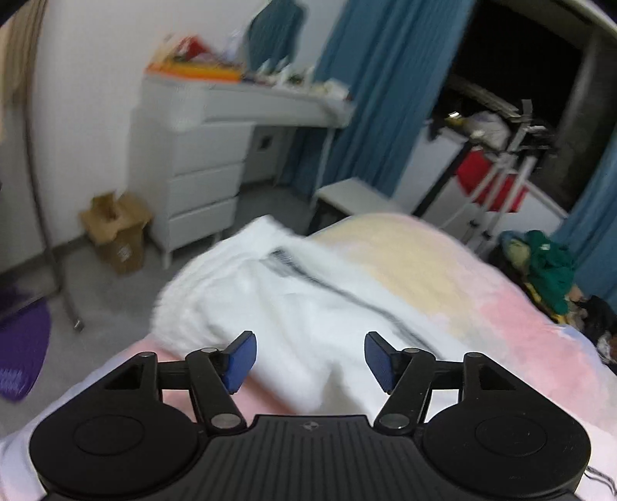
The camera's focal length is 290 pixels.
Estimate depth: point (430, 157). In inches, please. 66.0 in
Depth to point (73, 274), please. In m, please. 0.954 m
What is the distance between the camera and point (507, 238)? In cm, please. 136.7 cm
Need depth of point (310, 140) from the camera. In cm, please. 193.5 cm
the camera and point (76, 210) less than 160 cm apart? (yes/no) yes
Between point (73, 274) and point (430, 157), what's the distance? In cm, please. 211.7 cm
